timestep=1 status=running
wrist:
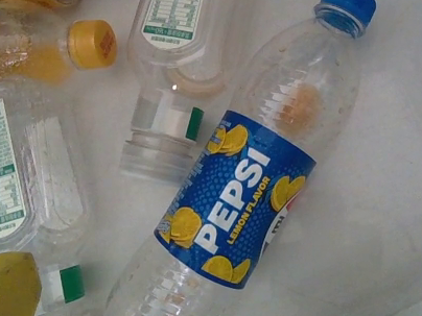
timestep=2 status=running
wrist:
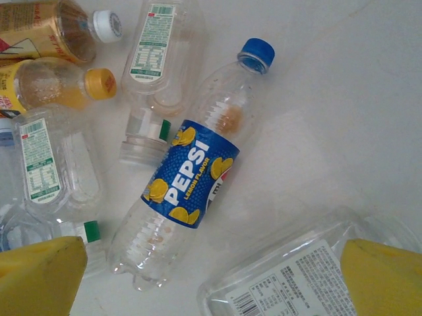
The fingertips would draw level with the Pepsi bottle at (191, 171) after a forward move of 106 millimetres.
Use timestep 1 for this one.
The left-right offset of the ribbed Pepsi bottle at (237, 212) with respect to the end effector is 1 millimetre to the left.
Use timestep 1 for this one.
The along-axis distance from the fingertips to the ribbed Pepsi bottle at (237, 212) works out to 88 millimetres.
